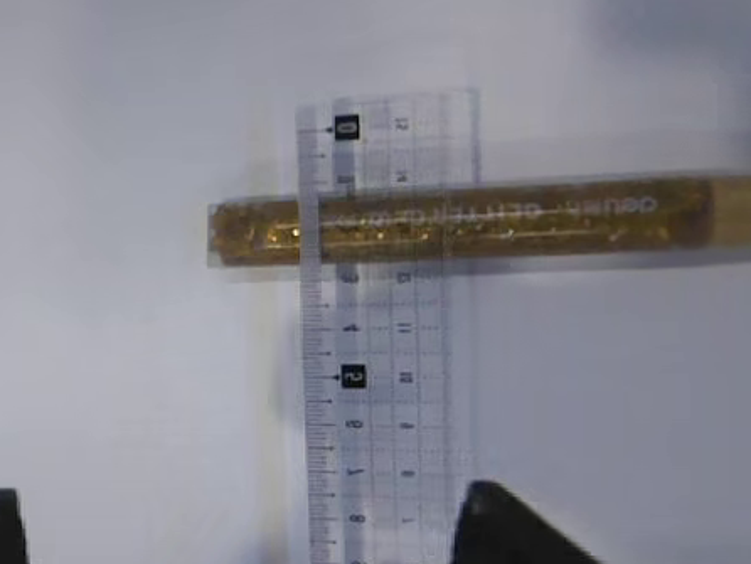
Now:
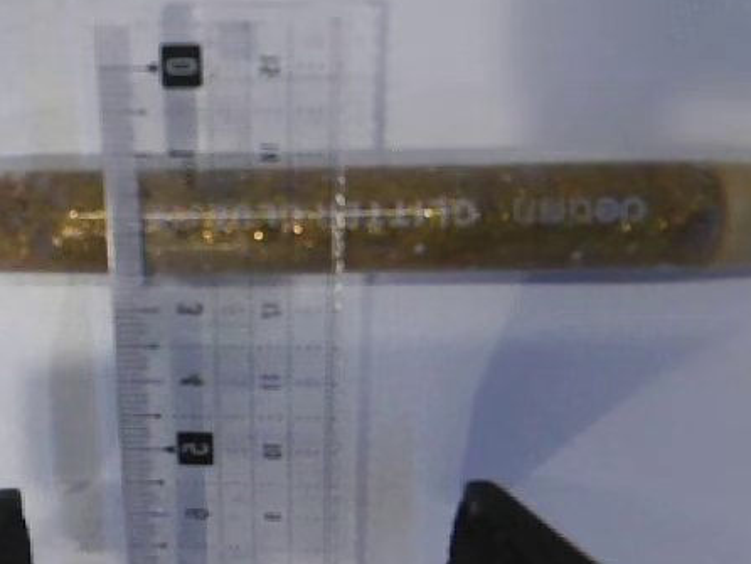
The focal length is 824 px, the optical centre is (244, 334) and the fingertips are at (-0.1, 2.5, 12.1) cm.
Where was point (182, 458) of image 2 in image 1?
[344, 383]
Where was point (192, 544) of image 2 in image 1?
[351, 447]
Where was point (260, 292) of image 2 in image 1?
[396, 267]
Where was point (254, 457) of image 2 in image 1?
[393, 381]
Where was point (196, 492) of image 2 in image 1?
[353, 408]
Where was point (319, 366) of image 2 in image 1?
[436, 316]
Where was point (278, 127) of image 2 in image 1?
[407, 160]
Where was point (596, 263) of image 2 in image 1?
[627, 244]
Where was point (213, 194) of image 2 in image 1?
[365, 206]
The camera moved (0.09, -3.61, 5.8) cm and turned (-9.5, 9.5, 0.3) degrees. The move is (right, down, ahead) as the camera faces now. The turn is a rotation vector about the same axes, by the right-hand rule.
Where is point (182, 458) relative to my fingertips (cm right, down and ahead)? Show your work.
Same point in image 1: (344, 383)
Lens distortion: small
Without the rotation = (344, 383) rotated by (9.5, -9.5, -0.3) degrees = (207, 246)
Parallax in y = 246 - 458 = -212 px
Pixels from centre = 246 - 334 = -88 px
Depth = (focal length * move down - pixels from centre * move ahead) / parallax = (824 * (-3.61) - (-88) * 5.8) / (-212) = (-2974.64 - (-510.4)) / (-212) = -2464.24 / (-212) = 11.6 cm
Right of the camera = (x - centre x) * depth / focal length = (182 - 244) * 11.6 / 824 = -0.9 cm
Down from the camera = (y - centre y) * depth / focal length = (458 - 334) * 11.6 / 824 = 1.7 cm
Offset = (right, down, depth) - fingertips = (-0.9, 1.7, 11.6) - (-0.1, 2.5, 12.1) = (-0.8, -0.8, -0.5) cm
Between the fingers? yes
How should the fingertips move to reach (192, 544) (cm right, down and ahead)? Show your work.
Same point in image 1: (351, 447)
Lens distortion: small
Without the rotation = (351, 447) rotated by (9.5, -9.5, -0.3) degrees = (213, 309)
Parallax in y = 309 - 544 = -235 px
Pixels from centre = 309 - 334 = -25 px
Depth = (focal length * move down - pixels from centre * move ahead) / parallax = (824 * (-3.61) - (-25) * 5.8) / (-235) = (-2974.64 - (-145)) / (-235) = -2829.64 / (-235) = 12.0 cm
Right of the camera = (x - centre x) * depth / focal length = (192 - 244) * 12.0 / 824 = -0.8 cm
Down from the camera = (y - centre y) * depth / focal length = (544 - 334) * 12.0 / 824 = 3.1 cm
Offset = (right, down, depth) - fingertips = (-0.8, 3.1, 12.0) - (-0.1, 2.5, 12.1) = (-0.7, 0.6, -0.1) cm
Between the fingers? yes
